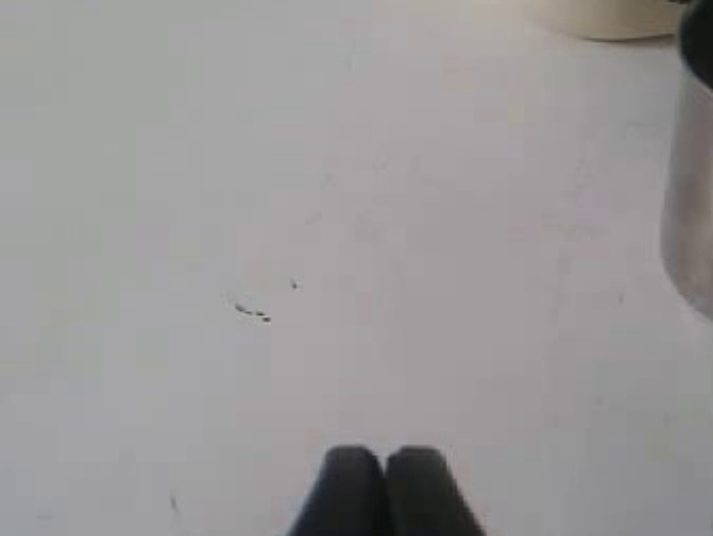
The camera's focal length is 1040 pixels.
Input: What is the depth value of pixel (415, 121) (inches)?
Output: The camera is 15.9 inches from pixel (415, 121).
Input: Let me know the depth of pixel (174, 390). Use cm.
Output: 31.5 centimeters.
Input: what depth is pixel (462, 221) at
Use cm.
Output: Close to 35.9 centimeters.
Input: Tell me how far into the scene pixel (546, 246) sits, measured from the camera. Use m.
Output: Somewhere near 0.346 meters.
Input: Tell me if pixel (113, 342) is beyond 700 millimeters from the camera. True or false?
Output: False
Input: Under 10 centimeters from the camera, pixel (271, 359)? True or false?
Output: False
